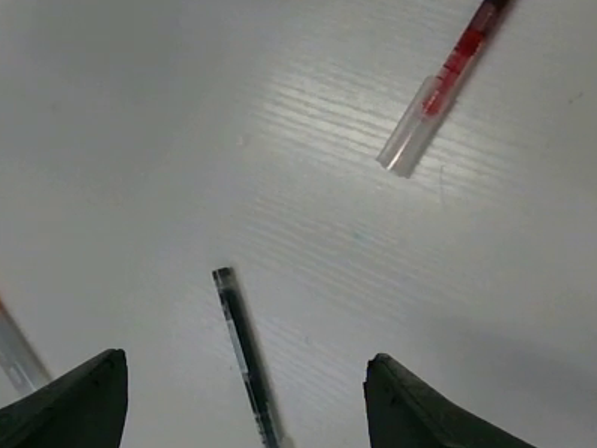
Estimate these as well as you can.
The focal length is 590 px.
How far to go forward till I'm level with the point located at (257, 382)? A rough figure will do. ~0.08 meters.
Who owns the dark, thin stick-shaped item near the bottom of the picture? The photo can't tell that.
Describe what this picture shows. A gripper's two black fingers reach in over a pale, shiny surface where a few thin pen-like items lie spread apart, one dark, one with red and a clear end, and one partly cut off at the left edge.
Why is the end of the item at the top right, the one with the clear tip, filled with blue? It isn't blue; the colour seen inside that item is red.
